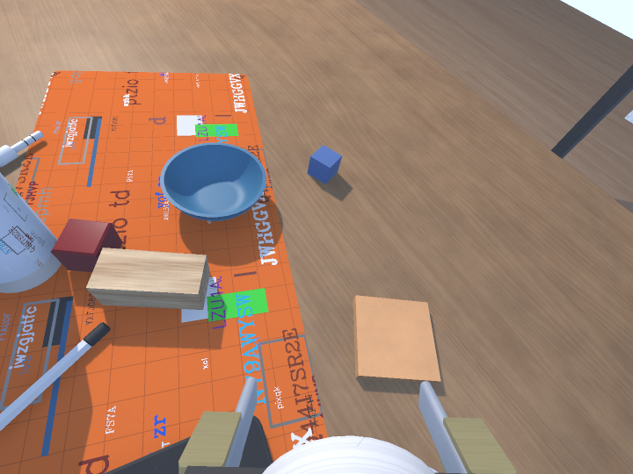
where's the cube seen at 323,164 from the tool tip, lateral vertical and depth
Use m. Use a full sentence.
Measured from the fingertips in the gripper frame, the cube seen at 323,164 lies 0.006 m to the left, 0.117 m up and 0.185 m forward.
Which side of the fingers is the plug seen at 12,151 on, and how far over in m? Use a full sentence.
The side offset from the fingertips to the plug seen at 12,151 works out to 0.279 m to the left.
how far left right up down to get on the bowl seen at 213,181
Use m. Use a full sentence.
The sideways and vertical offset from the gripper's axis to the bowl seen at 213,181 is 0.111 m to the left and 0.101 m up.
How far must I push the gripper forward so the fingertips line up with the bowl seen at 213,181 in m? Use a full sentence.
Measured along the approach axis, the fingertips are short of the bowl seen at 213,181 by 0.171 m.
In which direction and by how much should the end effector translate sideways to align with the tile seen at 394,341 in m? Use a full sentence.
The arm's lateral step to align the jaws with the tile seen at 394,341 is 0.047 m to the right.
